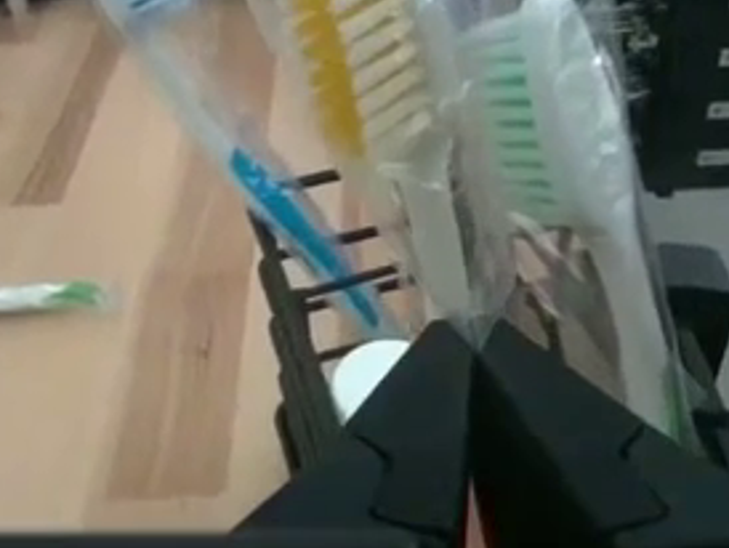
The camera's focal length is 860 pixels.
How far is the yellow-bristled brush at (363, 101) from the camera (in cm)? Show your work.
Physical size ≈ 1.9 cm
Opposite edges: (314, 115), (450, 79)
Size in pixels = sqrt((450 - 314)^2 + (115 - 79)^2) = 141 px
Distance from the camera = focal length * physical size / size in pixels = 860 * 1.9 / 141 = 11.6 cm
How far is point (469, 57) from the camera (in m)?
0.109
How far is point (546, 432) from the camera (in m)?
0.073
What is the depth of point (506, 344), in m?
0.096
